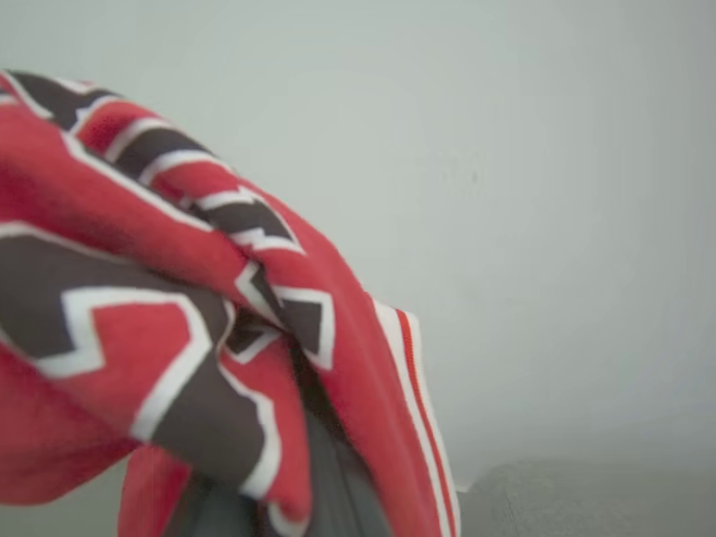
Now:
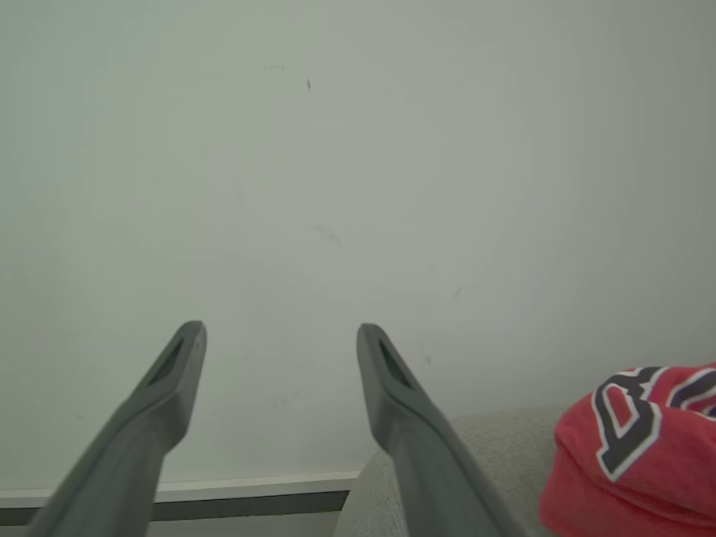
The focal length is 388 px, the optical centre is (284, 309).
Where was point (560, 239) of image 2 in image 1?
[710, 317]
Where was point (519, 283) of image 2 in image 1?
[663, 352]
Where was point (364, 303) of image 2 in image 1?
[510, 351]
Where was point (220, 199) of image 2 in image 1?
[400, 259]
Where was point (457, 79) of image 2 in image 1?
[621, 177]
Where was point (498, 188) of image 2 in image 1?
[651, 268]
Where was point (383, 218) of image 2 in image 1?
[537, 284]
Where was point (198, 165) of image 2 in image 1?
[387, 234]
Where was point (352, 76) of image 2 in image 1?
[524, 173]
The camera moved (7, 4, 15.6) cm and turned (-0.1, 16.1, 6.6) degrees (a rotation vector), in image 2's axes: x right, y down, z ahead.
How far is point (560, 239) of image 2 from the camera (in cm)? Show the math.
Match in image 1: (710, 317)
Lens distortion: too large to triangulate
Depth ≈ 46.6 cm
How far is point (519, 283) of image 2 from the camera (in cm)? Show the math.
Match in image 1: (663, 352)
Lens distortion: too large to triangulate
Depth ≈ 48.7 cm
